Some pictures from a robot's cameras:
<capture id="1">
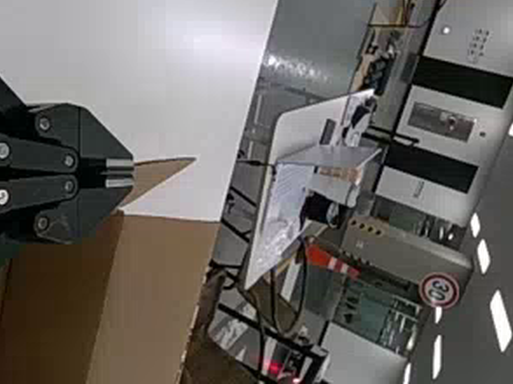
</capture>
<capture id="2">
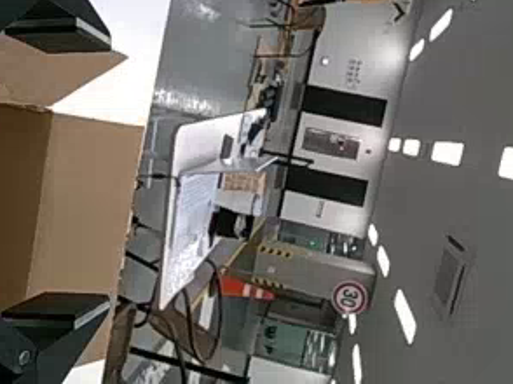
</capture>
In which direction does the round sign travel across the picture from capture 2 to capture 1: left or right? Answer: right
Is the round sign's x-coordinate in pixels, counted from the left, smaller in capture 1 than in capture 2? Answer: no
